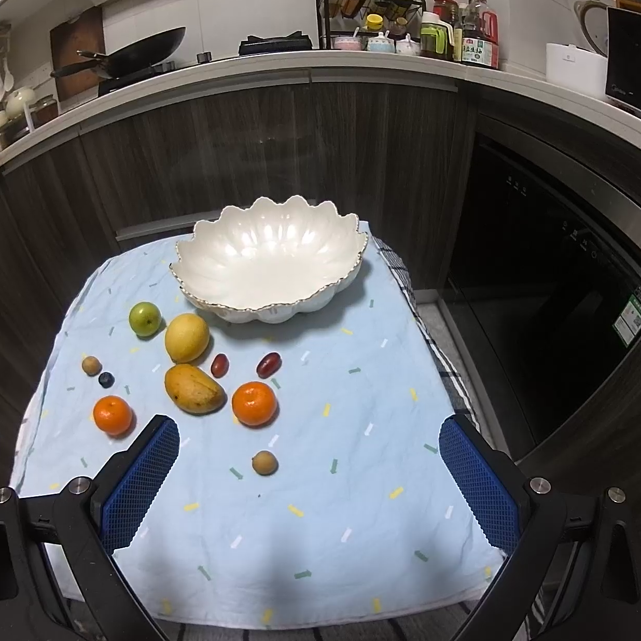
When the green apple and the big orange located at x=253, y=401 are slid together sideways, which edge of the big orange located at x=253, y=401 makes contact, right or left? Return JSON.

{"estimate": "left"}

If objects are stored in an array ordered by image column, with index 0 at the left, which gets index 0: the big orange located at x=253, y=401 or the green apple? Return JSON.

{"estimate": "the green apple"}

